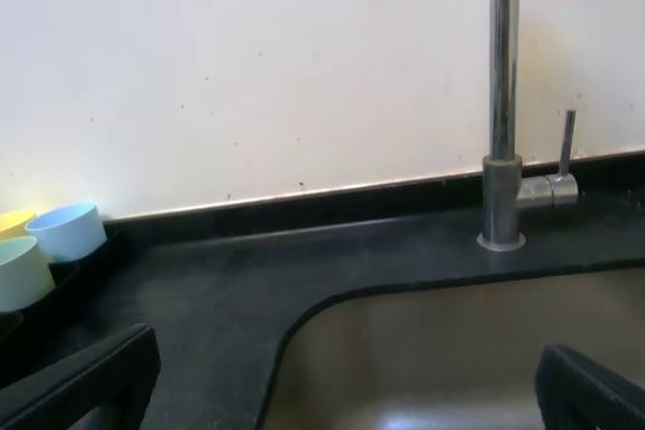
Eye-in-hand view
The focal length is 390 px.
Between the black rectangular tray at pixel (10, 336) and the faucet, the closer to the fingers is the faucet.
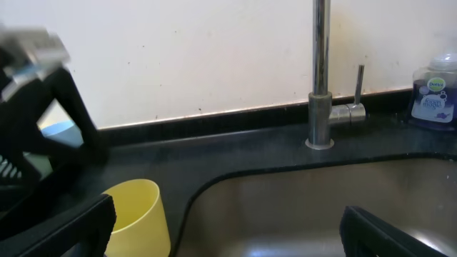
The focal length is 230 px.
Between the faucet and the yellow cup, the closer to the fingers is the yellow cup.
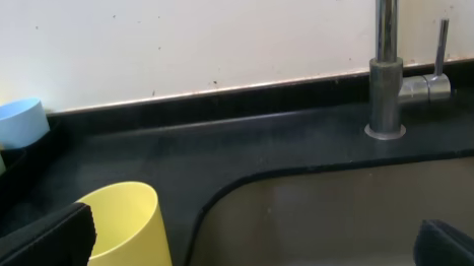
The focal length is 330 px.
Between the yellow cup at pixel (130, 265) and the faucet, the closer to the fingers is the yellow cup.
